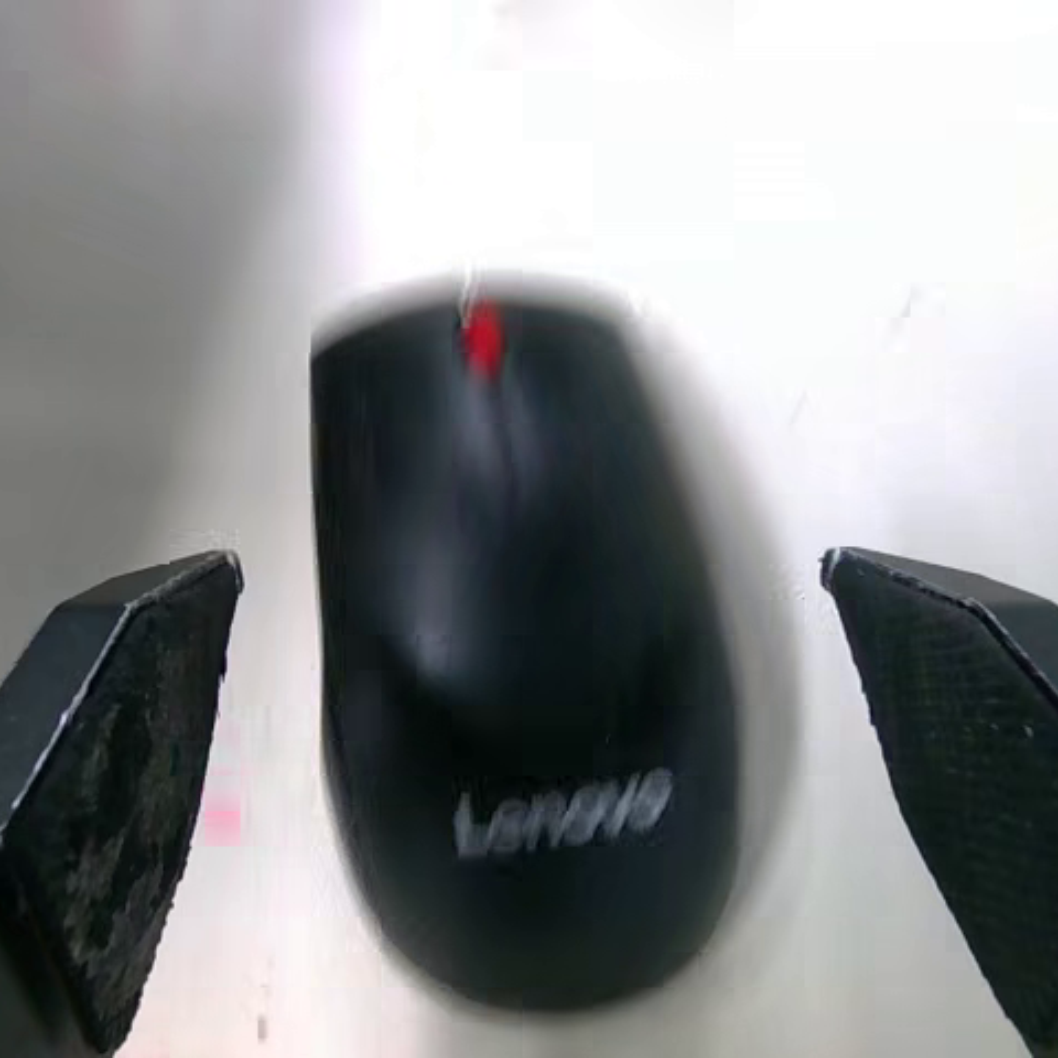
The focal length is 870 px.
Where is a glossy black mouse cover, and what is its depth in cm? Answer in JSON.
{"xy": [519, 816], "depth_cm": 10.8}
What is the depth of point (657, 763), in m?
0.113
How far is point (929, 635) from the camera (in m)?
0.079
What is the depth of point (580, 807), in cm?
10.8
